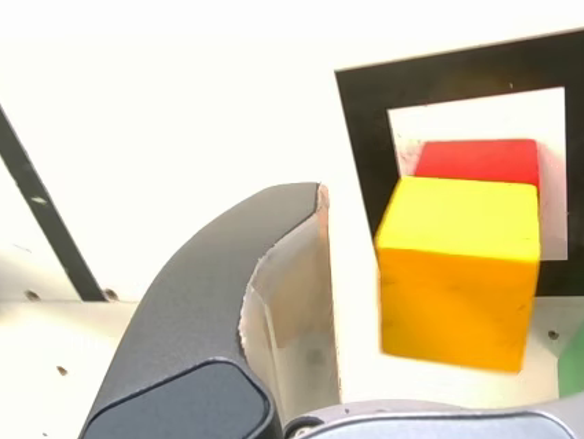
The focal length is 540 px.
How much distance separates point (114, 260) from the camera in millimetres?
301

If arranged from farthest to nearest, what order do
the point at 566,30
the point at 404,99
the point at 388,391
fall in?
1. the point at 388,391
2. the point at 404,99
3. the point at 566,30

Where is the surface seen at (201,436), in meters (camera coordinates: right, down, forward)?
(-0.011, 0.026, 0.065)

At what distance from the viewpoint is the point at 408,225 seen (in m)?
0.144

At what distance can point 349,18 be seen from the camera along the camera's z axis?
0.192 m

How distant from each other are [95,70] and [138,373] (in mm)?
199

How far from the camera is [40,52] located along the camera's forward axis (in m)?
0.248

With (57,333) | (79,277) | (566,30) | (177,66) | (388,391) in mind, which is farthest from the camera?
(57,333)

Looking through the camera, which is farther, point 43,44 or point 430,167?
point 43,44

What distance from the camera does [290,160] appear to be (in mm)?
230

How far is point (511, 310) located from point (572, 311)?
4.17 inches

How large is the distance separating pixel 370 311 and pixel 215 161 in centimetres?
10.1

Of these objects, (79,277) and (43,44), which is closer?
(43,44)

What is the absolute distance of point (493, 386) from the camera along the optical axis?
25.3cm

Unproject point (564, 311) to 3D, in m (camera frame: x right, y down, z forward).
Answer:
(0.116, 0.039, 0.219)

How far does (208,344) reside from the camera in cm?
7.7

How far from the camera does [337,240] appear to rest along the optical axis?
0.242 metres

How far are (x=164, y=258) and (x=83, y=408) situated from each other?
0.603ft

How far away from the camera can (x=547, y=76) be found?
178 mm

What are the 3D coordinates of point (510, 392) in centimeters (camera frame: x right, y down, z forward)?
(10.7, 8.5, 25.2)

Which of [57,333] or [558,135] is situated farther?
[57,333]

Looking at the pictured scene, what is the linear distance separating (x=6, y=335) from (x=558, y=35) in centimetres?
38.1

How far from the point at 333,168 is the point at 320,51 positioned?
48mm
